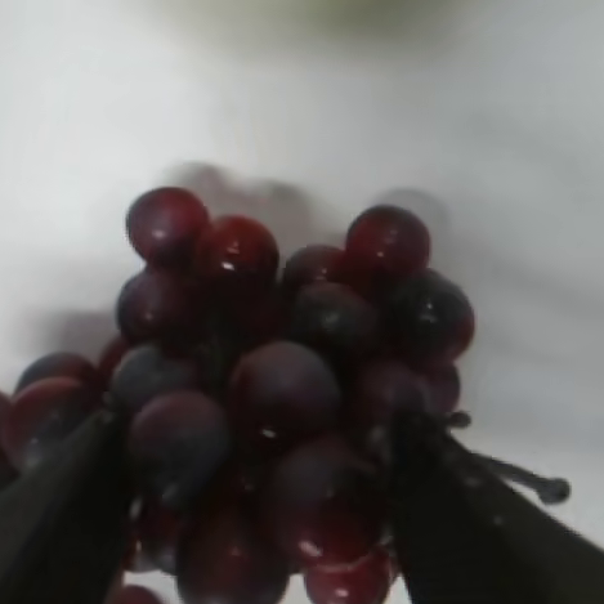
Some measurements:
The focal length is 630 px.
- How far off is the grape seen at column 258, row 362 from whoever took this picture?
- 0.114 meters
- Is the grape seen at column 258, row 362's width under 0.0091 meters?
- No
